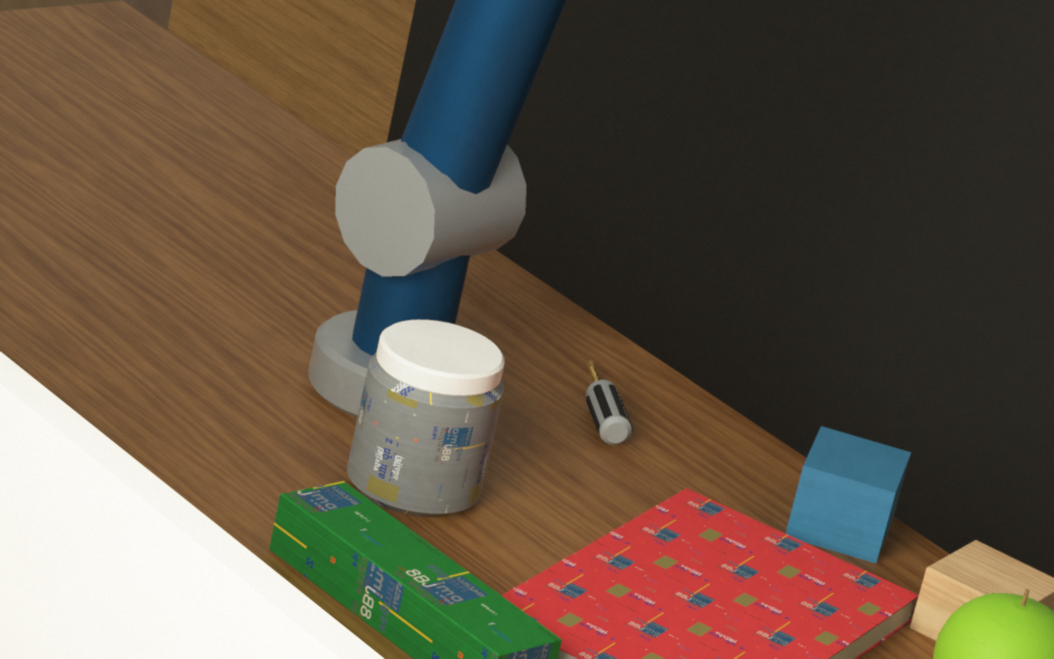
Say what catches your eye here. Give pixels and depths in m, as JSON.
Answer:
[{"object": "screwdriver", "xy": [607, 409], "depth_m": 2.519}, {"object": "block", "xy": [847, 494], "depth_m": 2.433}]

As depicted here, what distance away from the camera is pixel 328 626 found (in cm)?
179.8

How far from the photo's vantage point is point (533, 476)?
2457mm

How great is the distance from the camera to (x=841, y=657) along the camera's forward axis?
7.554 ft

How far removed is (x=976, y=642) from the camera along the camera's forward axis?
7.346ft

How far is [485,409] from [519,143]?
2.929ft

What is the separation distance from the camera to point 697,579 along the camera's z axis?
233.5 centimetres

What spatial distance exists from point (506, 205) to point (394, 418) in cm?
18.9

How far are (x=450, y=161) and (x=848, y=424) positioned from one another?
653 mm

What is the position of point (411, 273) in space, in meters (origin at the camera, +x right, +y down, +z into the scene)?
(-0.072, -0.035, 2.438)

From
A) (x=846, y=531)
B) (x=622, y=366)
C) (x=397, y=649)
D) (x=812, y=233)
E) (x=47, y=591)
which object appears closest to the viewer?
(x=47, y=591)

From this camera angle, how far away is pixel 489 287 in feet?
8.897

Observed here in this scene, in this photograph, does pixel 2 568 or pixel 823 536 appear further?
pixel 823 536

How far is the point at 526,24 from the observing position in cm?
237.2

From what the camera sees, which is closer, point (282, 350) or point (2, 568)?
point (2, 568)

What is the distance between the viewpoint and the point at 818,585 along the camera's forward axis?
2360 mm

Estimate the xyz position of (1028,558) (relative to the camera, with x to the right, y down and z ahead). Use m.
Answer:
(0.365, 0.166, 2.856)

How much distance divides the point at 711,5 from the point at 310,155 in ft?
1.201
